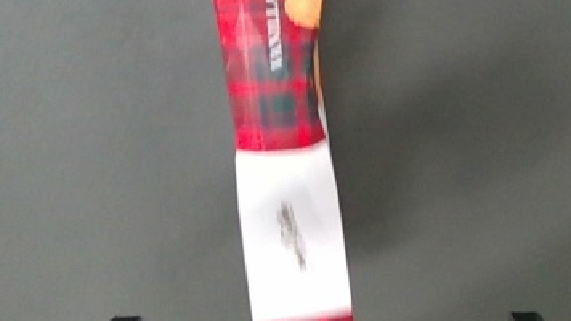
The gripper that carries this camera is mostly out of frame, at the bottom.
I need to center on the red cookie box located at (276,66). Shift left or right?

left

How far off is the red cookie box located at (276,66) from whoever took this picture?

about 228mm

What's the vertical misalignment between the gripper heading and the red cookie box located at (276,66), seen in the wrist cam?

60mm up

